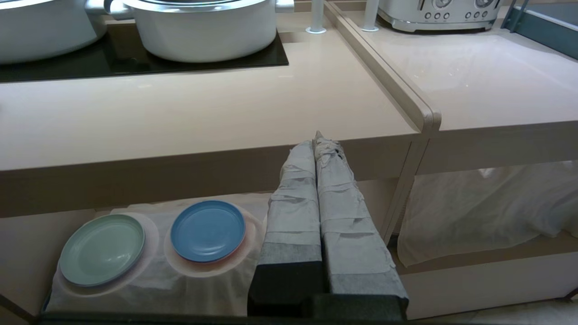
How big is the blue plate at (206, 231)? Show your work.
Physical size ≈ 18.9 cm
Opposite edges: (172, 243), (243, 219)
Apparent size = √((243 - 172)² + (243 - 219)²) = 75 px
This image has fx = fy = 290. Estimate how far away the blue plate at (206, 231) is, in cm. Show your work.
Depth = focal length · physical size / apparent size = 290 · 18.9 / 75 = 73.1 cm
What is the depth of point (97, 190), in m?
0.408
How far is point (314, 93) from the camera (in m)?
0.516
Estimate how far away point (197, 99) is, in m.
0.503
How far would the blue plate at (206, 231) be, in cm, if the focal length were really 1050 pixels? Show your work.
Depth = focal length · physical size / apparent size = 1050 · 18.9 / 75 = 264.6 cm
